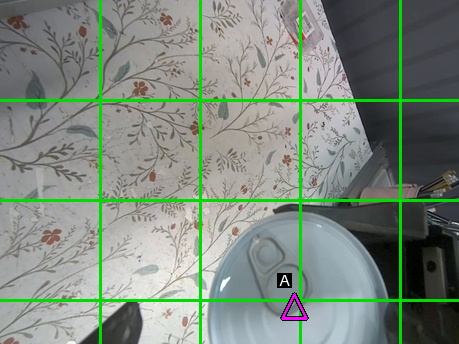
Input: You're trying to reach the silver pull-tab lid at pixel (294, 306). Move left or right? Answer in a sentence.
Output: In this image, the silver pull-tab lid at pixel (294, 306) sits on the gripper's right.
